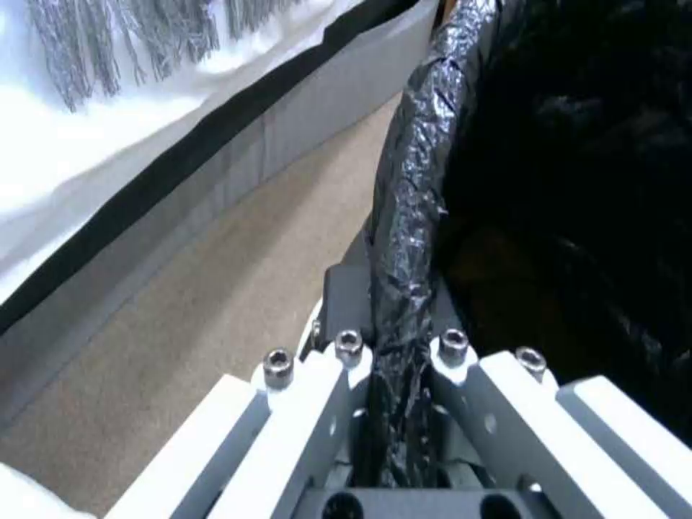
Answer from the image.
The depth of pixel (322, 441) is 8 cm.
The range from the camera to pixel (286, 32) is 52 cm.
The Euclidean distance from pixel (286, 32) to pixel (88, 473) measures 53 cm.
The Euclidean distance from pixel (322, 441) to pixel (187, 129) measures 41 cm.
From the camera's viewpoint, the farther of pixel (647, 140) and pixel (88, 473) is pixel (88, 473).
Looking through the camera, pixel (485, 437) is about 8 cm away.
Measured point to point, pixel (647, 140) and pixel (485, 437) are 18 cm apart.
Of pixel (104, 294) and pixel (187, 129), the camera is farther from pixel (104, 294).
